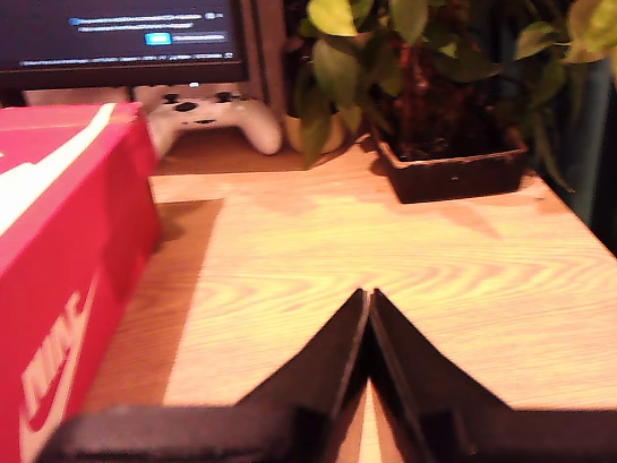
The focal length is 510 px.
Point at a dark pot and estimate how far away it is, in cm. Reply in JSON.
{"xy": [482, 174], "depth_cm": 45.1}
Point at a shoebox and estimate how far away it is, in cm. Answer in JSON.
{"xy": [75, 223], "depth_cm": 27.5}
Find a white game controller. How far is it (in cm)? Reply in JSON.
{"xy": [178, 116], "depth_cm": 54.7}
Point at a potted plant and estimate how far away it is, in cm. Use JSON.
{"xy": [417, 0], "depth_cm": 36.6}
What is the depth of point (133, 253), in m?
0.36
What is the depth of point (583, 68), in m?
0.41
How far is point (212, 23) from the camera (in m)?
0.41
